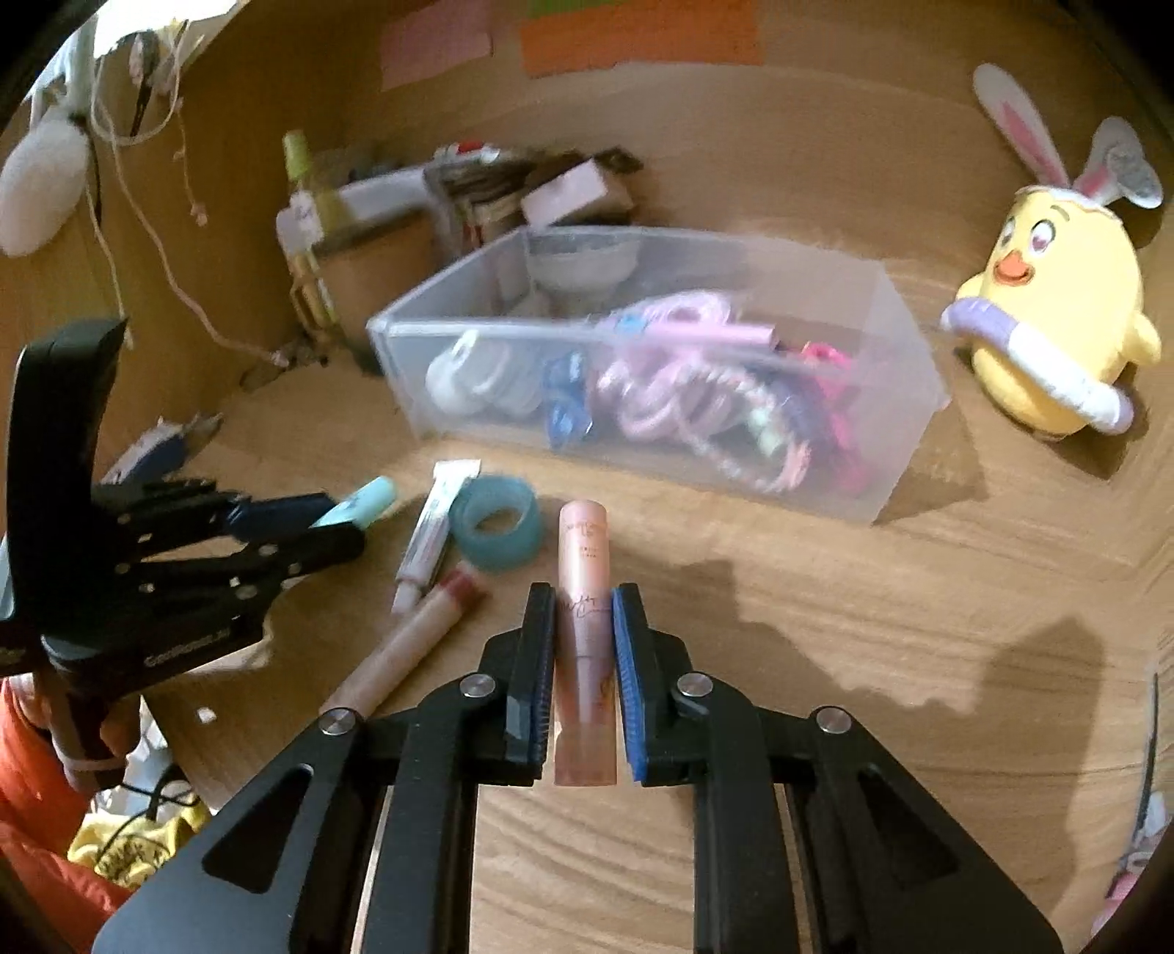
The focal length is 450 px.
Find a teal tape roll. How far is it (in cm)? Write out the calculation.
Pixel: (486, 494)
Edges: (452, 533), (539, 511)
Apparent span = √((539 - 452)² + (533 - 511)²) = 90 px
True span ≈ 3.8 cm
Distance from the camera = focal length × true span / apparent span = 450 × 3.8 / 90 = 19.0 cm
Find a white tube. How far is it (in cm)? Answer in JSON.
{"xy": [425, 548], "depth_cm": 17.8}
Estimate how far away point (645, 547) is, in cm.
18.4
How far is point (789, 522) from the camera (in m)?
0.18
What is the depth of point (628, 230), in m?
0.27
